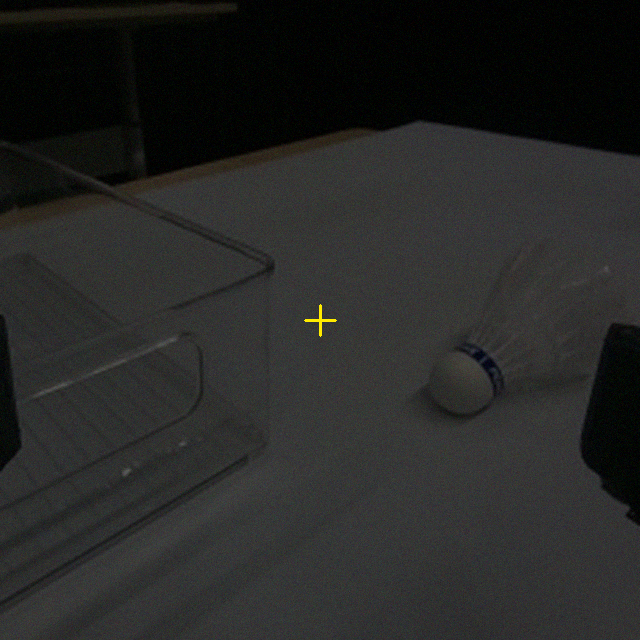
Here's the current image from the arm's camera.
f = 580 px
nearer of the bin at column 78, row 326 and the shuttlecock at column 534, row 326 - The shuttlecock
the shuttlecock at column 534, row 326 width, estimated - 7.6 centimeters
